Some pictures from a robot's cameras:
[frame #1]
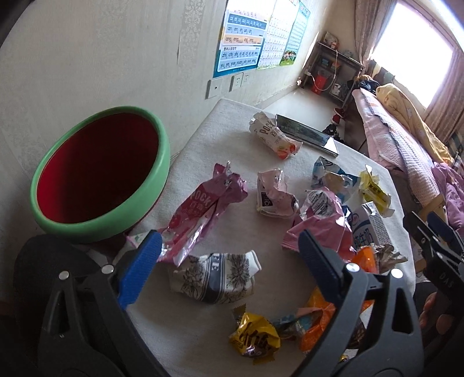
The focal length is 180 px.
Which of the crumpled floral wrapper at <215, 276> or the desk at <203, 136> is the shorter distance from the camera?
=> the crumpled floral wrapper
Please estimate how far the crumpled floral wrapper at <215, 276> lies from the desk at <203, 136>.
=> approx. 23.1 cm
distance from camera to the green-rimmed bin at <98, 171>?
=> approx. 31.5 cm
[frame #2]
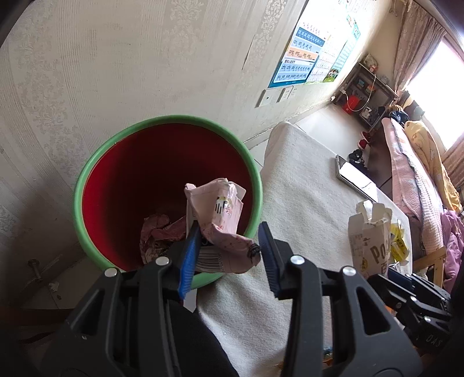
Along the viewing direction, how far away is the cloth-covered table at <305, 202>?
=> approx. 27.6 cm
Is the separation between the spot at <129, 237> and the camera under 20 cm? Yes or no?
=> no
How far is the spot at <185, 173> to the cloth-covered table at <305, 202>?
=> approx. 22.9 cm
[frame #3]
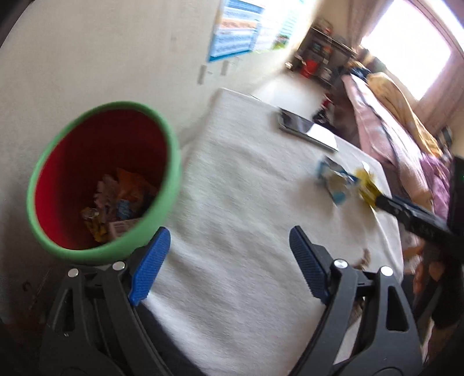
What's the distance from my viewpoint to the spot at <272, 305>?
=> approx. 17.4 cm
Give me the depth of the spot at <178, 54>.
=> approx. 42.0 cm
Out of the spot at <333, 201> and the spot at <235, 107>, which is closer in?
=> the spot at <333, 201>
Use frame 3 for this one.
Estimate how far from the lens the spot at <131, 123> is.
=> approx. 25.0 cm
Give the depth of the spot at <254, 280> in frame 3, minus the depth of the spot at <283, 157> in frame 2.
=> -13.4 cm
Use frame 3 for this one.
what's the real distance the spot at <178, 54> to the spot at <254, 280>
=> approx. 58.5 cm
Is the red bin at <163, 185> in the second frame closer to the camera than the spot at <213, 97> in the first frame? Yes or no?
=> yes
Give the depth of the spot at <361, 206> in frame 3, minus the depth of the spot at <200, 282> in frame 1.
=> 17.5 cm
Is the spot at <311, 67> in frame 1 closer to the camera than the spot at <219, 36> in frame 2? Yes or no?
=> no
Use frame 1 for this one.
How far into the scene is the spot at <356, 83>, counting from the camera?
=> approx. 158.2 cm
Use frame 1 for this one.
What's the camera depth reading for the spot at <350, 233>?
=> approx. 14.0 cm
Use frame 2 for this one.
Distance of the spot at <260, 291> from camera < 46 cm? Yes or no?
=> yes
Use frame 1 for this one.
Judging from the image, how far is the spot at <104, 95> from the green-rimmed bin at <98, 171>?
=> approx. 18.5 cm
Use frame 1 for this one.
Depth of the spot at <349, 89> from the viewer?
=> approx. 176.6 cm
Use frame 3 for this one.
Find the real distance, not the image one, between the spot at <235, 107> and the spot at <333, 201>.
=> approx. 26.8 cm
